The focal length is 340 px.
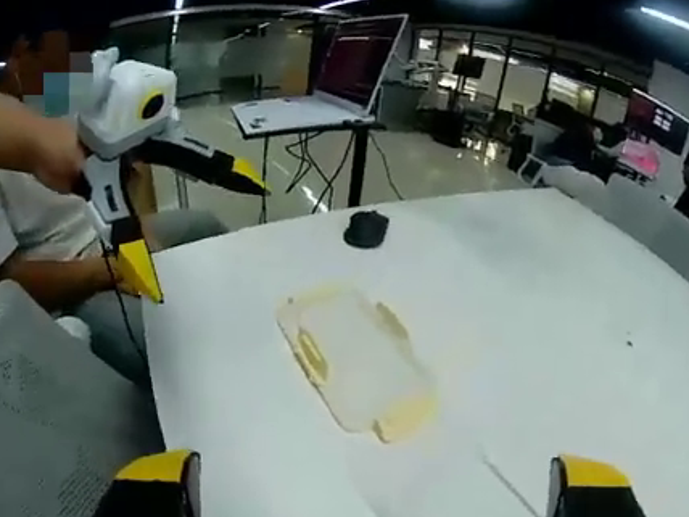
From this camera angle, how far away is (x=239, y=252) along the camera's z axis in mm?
478

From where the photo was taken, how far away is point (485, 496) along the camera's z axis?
211 millimetres

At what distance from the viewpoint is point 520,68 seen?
3929 millimetres

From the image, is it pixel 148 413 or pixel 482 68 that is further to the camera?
pixel 482 68

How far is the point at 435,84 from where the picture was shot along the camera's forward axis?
4.675 meters

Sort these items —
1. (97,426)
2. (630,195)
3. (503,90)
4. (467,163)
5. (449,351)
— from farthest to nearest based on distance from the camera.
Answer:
1. (503,90)
2. (467,163)
3. (630,195)
4. (449,351)
5. (97,426)

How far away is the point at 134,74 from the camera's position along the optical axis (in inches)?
7.49

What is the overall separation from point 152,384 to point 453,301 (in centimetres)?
37.0

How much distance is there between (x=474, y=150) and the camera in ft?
13.793

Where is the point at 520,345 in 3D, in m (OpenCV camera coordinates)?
(0.215, 0.104, 0.365)

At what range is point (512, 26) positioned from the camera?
3.757 metres

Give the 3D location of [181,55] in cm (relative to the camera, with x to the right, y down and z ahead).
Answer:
(-259.0, -322.5, 418.6)

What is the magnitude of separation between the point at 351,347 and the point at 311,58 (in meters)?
5.647

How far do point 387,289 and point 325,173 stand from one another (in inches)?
95.33

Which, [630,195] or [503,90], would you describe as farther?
[503,90]

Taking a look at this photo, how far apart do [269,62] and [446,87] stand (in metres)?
2.776

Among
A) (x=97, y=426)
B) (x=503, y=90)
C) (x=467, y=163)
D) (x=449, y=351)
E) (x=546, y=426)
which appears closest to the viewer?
(x=97, y=426)

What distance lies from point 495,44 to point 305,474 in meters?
5.675

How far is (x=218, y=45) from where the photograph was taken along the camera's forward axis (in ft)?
14.164

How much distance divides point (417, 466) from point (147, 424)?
263 millimetres

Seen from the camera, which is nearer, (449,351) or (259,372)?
(259,372)

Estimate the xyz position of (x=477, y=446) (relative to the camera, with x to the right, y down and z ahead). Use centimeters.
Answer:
(11.8, 16.8, 25.4)

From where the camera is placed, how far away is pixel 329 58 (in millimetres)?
823
